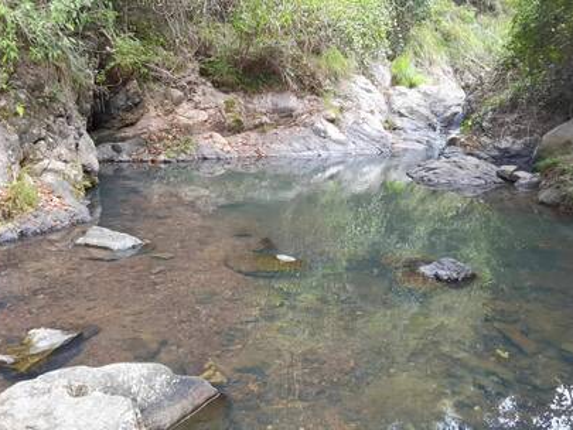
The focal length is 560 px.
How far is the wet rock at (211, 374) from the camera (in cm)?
348.1
